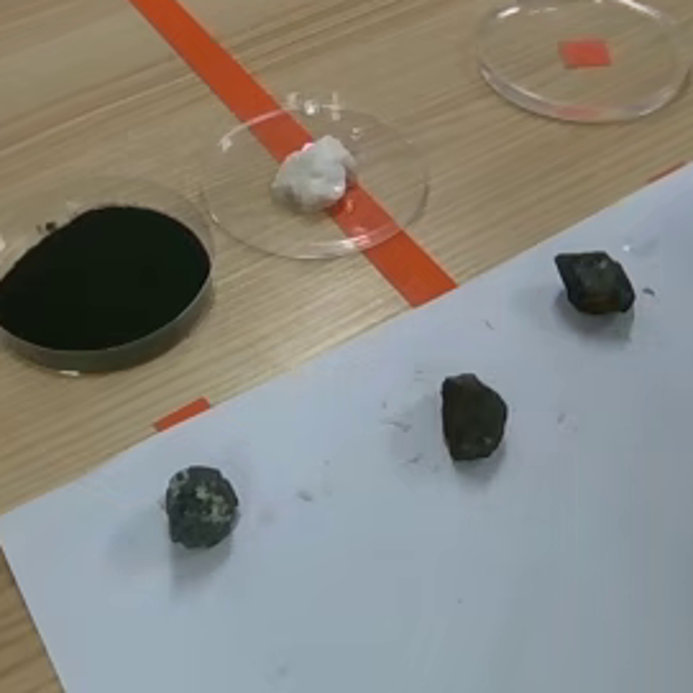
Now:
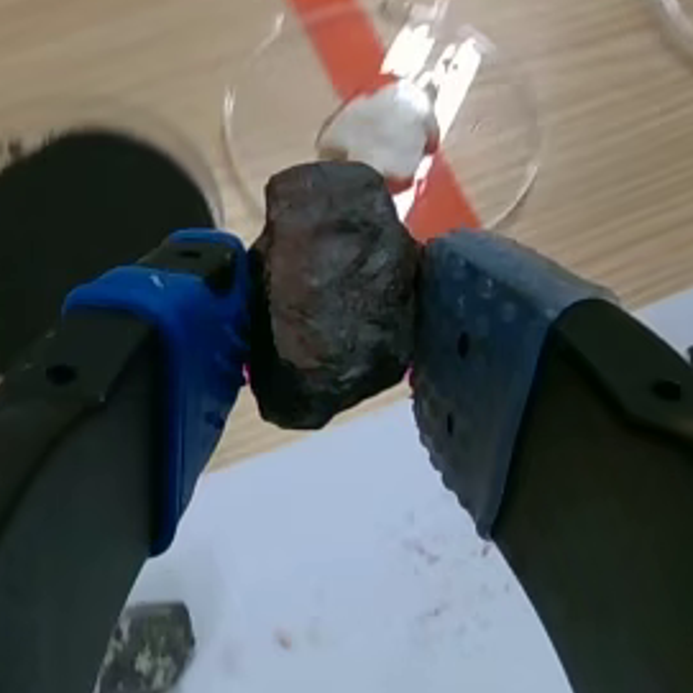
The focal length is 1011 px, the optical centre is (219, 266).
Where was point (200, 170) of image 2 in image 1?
[189, 219]
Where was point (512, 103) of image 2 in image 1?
[404, 150]
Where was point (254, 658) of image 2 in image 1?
[286, 509]
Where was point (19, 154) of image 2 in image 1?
[53, 229]
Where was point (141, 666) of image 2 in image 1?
[203, 493]
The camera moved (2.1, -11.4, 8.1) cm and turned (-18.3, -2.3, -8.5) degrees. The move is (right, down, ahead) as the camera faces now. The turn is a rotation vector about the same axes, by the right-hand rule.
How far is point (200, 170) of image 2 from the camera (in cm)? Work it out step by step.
Match in image 1: (189, 219)
Lens distortion: small
With the camera's turn undone = (189, 219) rotated by (18.3, 2.3, 8.5) degrees = (262, -121)
Disparity in y = -121 - 170 = -291 px
Pixels from centre = -121 - 266 = -387 px
Depth = (focal length * move down - pixels from centre * move ahead) / disparity = (1011 * (-11.4) - (-387) * 8.1) / (-291) = (-11525.4 - (-3134.7)) / (-291) = -8390.7 / (-291) = 28.8 cm
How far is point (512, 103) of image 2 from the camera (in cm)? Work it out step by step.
Match in image 1: (404, 150)
Lens distortion: small
With the camera's turn undone = (404, 150) rotated by (18.3, 2.3, 8.5) degrees = (507, -167)
Disparity in y = -167 - 103 = -270 px
Pixels from centre = -167 - 266 = -433 px
Depth = (focal length * move down - pixels from centre * move ahead) / disparity = (1011 * (-11.4) - (-433) * 8.1) / (-270) = (-11525.4 - (-3507.3)) / (-270) = -8018.1 / (-270) = 29.7 cm
